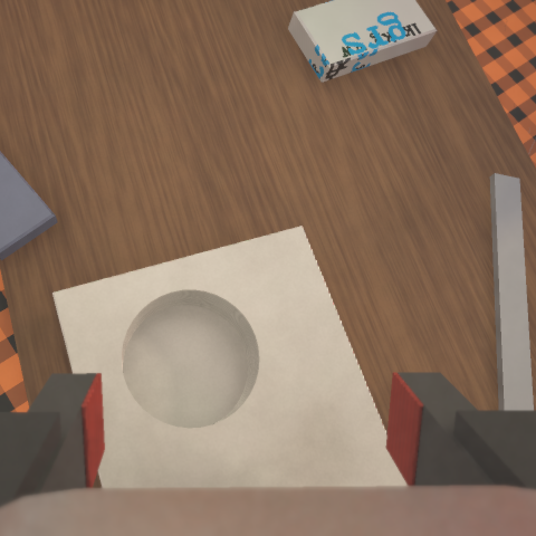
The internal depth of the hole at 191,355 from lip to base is 0.7 inches.
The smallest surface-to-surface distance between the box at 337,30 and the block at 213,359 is 3.0 inches.
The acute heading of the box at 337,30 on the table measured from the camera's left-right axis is 28 degrees.
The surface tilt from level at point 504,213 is 0 degrees.
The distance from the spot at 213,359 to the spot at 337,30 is 5.7 inches.
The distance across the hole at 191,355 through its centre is 1.6 inches.
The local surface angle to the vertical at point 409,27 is 90 degrees.
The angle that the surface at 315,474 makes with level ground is 0 degrees.
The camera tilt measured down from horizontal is 66 degrees.
